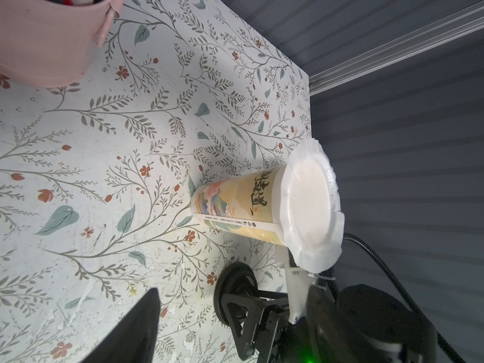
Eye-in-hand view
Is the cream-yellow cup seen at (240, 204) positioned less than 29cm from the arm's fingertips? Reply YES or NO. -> YES.
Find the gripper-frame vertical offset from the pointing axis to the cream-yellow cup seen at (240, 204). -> Down 2.8cm.
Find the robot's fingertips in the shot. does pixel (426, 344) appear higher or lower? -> Lower.
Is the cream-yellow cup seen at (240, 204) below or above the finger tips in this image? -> Above.
